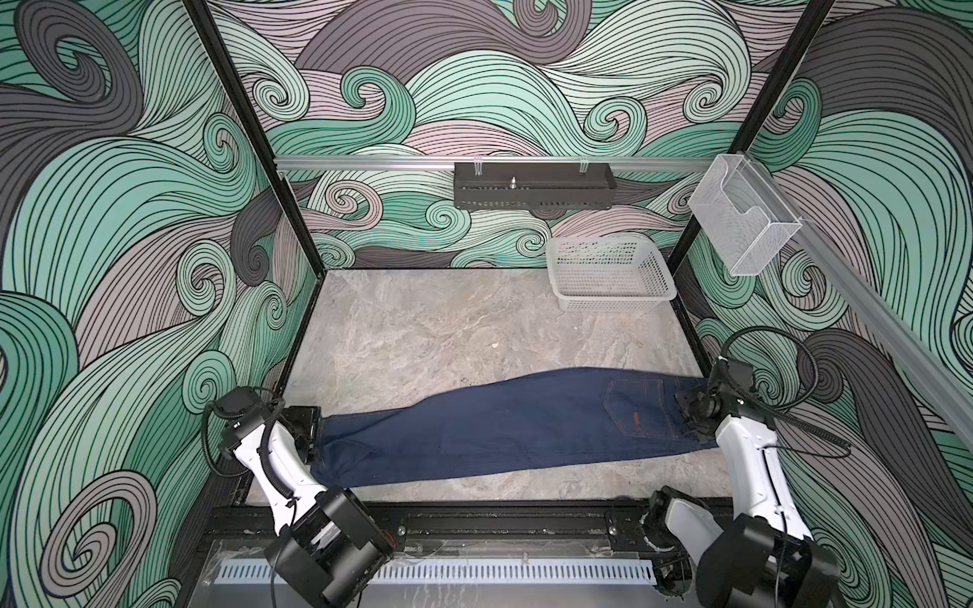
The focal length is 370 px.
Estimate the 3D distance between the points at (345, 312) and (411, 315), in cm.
20.3
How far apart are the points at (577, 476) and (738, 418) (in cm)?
38.8
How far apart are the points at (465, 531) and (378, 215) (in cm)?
87.8
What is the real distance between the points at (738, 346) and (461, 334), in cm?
74.3
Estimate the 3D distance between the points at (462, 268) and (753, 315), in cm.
84.1
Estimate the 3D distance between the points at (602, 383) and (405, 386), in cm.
51.4
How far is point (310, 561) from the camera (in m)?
0.395
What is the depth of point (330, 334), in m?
1.078
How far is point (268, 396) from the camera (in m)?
0.978
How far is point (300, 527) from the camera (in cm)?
41.2
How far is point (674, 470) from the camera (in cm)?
83.5
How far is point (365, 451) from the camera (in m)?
0.840
